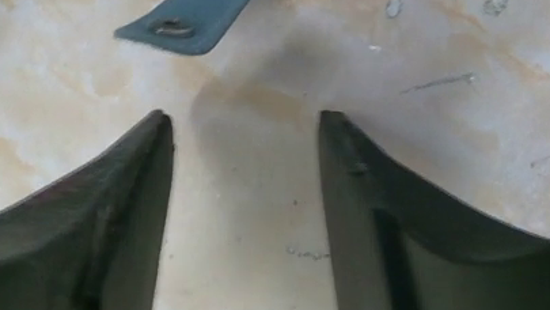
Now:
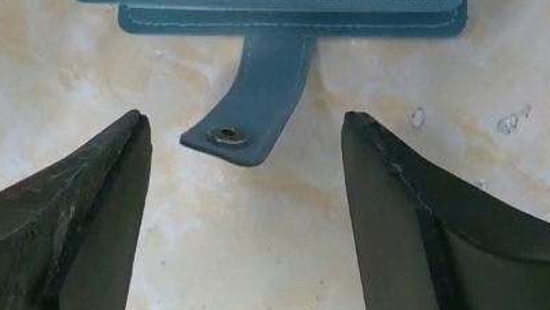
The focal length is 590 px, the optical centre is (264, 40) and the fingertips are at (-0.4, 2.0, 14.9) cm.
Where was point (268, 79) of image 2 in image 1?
out of view
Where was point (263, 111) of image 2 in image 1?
[214, 3]
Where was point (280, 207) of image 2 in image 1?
[245, 121]
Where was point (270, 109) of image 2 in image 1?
[223, 1]
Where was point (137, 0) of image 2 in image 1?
out of view
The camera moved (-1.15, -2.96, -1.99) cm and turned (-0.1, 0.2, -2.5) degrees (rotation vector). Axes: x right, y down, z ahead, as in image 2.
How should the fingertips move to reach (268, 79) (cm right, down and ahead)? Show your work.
Same point in image 1: out of view, so can't triangulate
Depth by eye ≈ 17.2 cm
Right of the camera = (x - centre x) × depth / focal length = (268 - 264) × 17.2 / 590 = 0.1 cm
Down from the camera = (y - centre y) × depth / focal length = (79 - 40) × 17.2 / 590 = 1.1 cm
From the fingertips = (right, down, depth) - fingertips = (0.1, 1.1, 17.2) - (-0.4, 2.0, 14.9) = (0.5, -0.9, 2.3) cm
Between the fingers? no
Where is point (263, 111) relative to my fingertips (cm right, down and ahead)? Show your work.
Same point in image 1: (214, 3)
Lens distortion: small
With the camera's turn undone = (214, 3) rotated by (0.1, -0.2, 2.5) degrees = (214, 0)
Disparity in y = 0 - 111 = -111 px
Pixels from centre = 0 - 40 = -40 px
Depth = (focal length × move down - pixels from centre × move ahead) / disparity = (590 × (-2.96) - (-40) × (-1.99)) / (-111) = (-1746.4 - 79.6) / (-111) = -1826 / (-111) = 16.5 cm
Right of the camera = (x - centre x) × depth / focal length = (263 - 264) × 16.5 / 590 = 0.0 cm
Down from the camera = (y - centre y) × depth / focal length = (111 - 40) × 16.5 / 590 = 2.0 cm
From the fingertips = (right, down, depth) - fingertips = (0.0, 2.0, 16.5) - (-0.4, 2.0, 14.9) = (0.4, 0.0, 1.6) cm
Between the fingers? maybe
